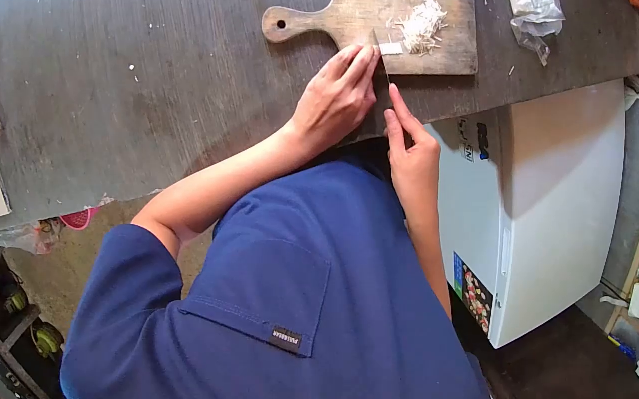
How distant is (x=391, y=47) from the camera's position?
38.5cm

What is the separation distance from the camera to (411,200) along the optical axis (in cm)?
37.2

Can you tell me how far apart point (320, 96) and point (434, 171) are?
17.4 cm

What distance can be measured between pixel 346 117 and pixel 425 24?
0.604 feet

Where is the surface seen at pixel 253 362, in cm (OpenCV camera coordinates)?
(-4.2, 10.6, 17.6)

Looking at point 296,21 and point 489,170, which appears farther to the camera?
point 489,170

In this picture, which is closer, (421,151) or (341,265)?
(341,265)

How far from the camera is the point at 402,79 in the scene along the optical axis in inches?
16.30

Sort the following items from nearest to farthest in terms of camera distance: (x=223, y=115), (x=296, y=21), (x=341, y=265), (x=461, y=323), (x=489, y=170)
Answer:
(x=341, y=265) → (x=296, y=21) → (x=223, y=115) → (x=489, y=170) → (x=461, y=323)

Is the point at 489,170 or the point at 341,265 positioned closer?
the point at 341,265

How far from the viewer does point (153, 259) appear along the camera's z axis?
0.272m

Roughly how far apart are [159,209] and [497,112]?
682mm

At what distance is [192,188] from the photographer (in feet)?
1.214

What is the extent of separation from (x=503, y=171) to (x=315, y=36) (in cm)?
52.9

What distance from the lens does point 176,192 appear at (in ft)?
1.209

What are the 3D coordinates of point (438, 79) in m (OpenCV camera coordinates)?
(0.183, -0.177, 0.416)

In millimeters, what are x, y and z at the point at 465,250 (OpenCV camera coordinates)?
(490, 188, 952)

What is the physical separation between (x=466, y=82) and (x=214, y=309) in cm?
45.7

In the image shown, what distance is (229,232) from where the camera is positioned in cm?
35.1

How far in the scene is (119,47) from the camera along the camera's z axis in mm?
360

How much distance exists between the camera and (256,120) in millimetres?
421

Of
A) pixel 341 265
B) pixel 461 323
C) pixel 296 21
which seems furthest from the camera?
pixel 461 323

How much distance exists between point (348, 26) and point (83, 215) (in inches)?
62.14
